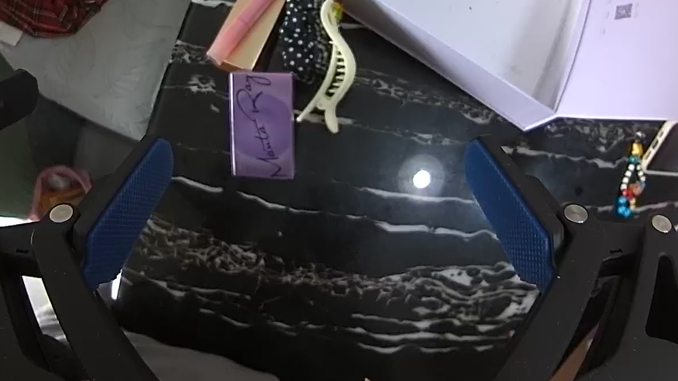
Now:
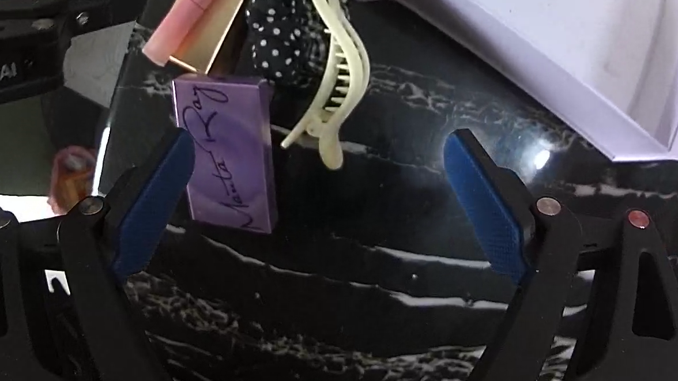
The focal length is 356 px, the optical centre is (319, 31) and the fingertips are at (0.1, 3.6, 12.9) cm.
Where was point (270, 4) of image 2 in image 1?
[297, 25]
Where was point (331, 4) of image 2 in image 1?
[333, 27]
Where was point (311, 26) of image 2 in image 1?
[319, 41]
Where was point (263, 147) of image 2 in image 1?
[291, 116]
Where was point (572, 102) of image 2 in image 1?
[490, 91]
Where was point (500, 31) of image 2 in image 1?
[441, 47]
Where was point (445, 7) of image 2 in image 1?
[403, 33]
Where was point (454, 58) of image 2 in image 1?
[408, 64]
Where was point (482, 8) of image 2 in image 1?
[429, 33]
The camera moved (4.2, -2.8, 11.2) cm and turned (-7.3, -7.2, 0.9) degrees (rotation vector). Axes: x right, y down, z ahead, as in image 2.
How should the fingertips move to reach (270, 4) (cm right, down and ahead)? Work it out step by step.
Same point in image 1: (297, 25)
Lens distortion: small
Without the rotation = (297, 25) rotated by (7.3, 7.2, -0.9) degrees = (341, -21)
Parallax in x = 341 − 270 = 71 px
Pixels from centre = 341 − 319 = 22 px
Depth = (focal length × move right − pixels from centre × move ahead) ÷ parallax = (356 × 4.2 − 22 × 11.2) ÷ 71 = (1495.2 − 246.4) ÷ 71 = 1248.8 ÷ 71 = 17.6 cm
Right of the camera = (x − centre x) × depth ÷ focal length = (270 − 319) × 17.6 ÷ 356 = -2.4 cm
Down from the camera = (y − centre y) × depth ÷ focal length = (4 − 31) × 17.6 ÷ 356 = -1.3 cm
From the fingertips = (right, down, depth) − fingertips = (-2.4, -1.3, 17.6) − (0.1, 3.6, 12.9) = (-2.5, -4.9, 4.7) cm
Would closing now pinch that exact spot? no
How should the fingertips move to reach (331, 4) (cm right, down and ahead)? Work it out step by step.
Same point in image 1: (333, 27)
Lens distortion: small
Without the rotation = (333, 27) rotated by (7.3, 7.2, -0.9) degrees = (378, -20)
Parallax in x = 378 − 331 = 47 px
Pixels from centre = 378 − 319 = 59 px
Depth = (focal length × move right − pixels from centre × move ahead) ÷ parallax = (356 × 4.2 − 59 × 11.2) ÷ 47 = (1495.2 − 660.8) ÷ 47 = 834.4 ÷ 47 = 17.8 cm
Right of the camera = (x − centre x) × depth ÷ focal length = (331 − 319) × 17.8 ÷ 356 = 0.6 cm
Down from the camera = (y − centre y) × depth ÷ focal length = (4 − 31) × 17.8 ÷ 356 = -1.4 cm
From the fingertips = (right, down, depth) − fingertips = (0.6, -1.4, 17.8) − (0.1, 3.6, 12.9) = (0.5, -5.0, 4.9) cm
Would closing now pinch that exact spot? no
